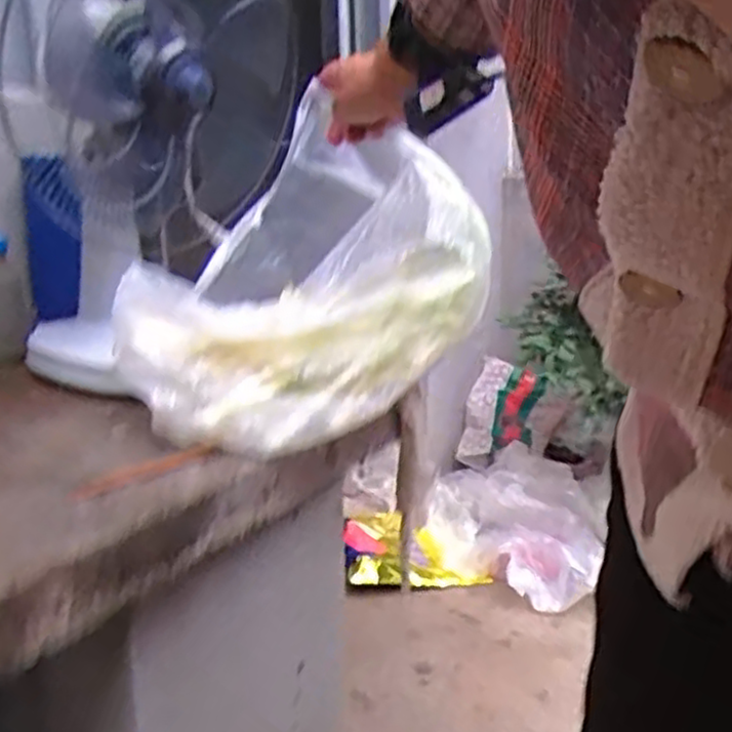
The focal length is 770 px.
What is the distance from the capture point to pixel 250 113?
83.0cm

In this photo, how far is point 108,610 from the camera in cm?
48.1

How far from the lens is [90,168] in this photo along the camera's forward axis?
822 mm

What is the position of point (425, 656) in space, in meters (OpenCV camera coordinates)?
(0.113, 0.547, 1.454)

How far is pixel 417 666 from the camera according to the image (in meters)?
1.425

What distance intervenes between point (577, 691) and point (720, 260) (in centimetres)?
129.2

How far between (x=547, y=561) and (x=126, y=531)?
1.303m

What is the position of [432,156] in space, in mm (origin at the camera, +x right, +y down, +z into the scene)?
(62, -197, 724)

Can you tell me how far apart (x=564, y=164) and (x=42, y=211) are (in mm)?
701

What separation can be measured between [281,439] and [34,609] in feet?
0.768

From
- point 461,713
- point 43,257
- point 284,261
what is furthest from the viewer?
point 461,713

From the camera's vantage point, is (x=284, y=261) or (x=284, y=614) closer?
(x=284, y=614)

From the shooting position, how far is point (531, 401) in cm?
214.1

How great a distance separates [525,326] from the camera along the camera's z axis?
1.617 metres

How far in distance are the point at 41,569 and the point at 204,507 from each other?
0.127 metres

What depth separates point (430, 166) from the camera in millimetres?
718

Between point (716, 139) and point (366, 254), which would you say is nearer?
point (716, 139)

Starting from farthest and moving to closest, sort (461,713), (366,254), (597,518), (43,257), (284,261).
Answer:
(597,518) > (461,713) > (43,257) > (284,261) > (366,254)

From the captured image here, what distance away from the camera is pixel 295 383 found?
640mm

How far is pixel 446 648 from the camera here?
4.858 feet

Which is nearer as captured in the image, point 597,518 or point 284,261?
point 284,261

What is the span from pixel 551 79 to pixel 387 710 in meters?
1.228

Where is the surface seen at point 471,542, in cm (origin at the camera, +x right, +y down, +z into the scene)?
(24.5, 41.2, 179.9)
